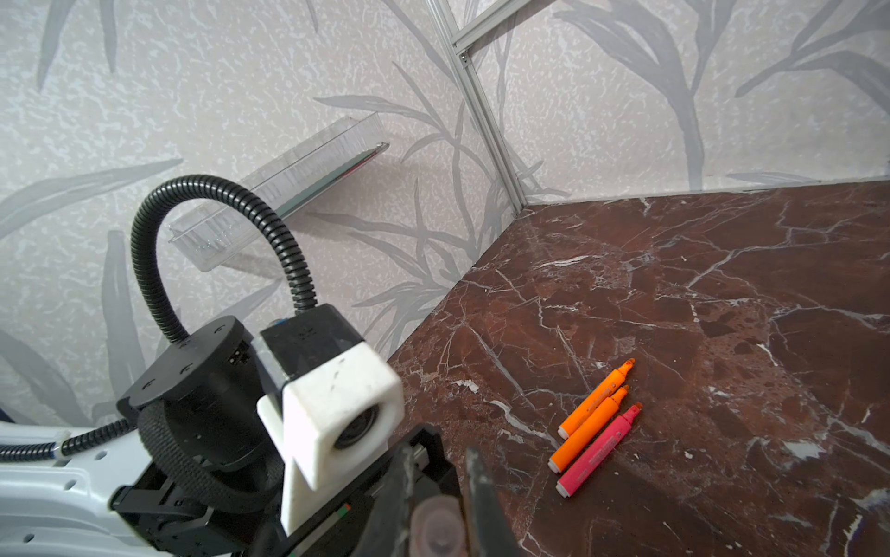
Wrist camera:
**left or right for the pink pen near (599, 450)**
Confirmed: right.

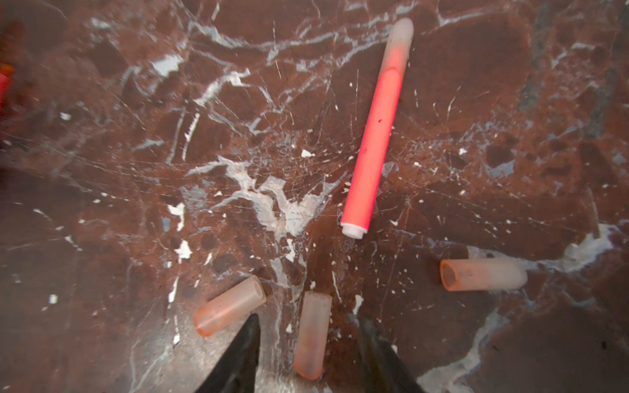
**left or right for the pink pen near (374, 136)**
Confirmed: right.

